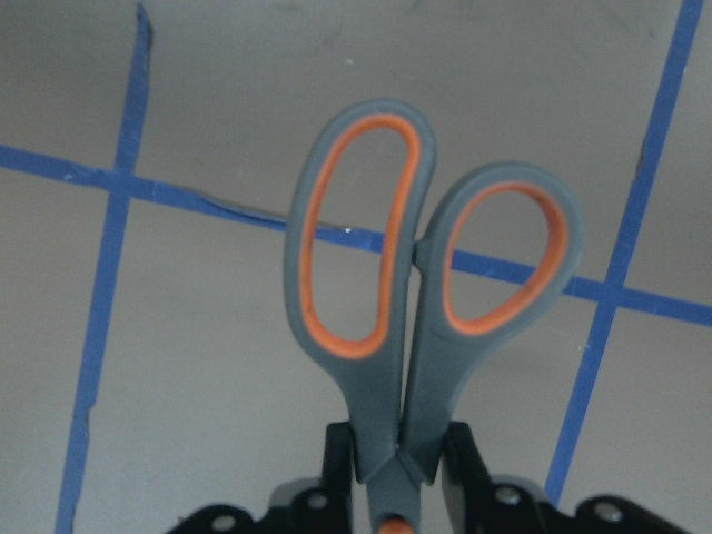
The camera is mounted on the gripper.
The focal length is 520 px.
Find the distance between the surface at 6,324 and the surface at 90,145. Roughly 3.7 in
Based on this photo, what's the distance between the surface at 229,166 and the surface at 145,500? Roughly 6.8 in
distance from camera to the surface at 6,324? Roughly 9.7 in
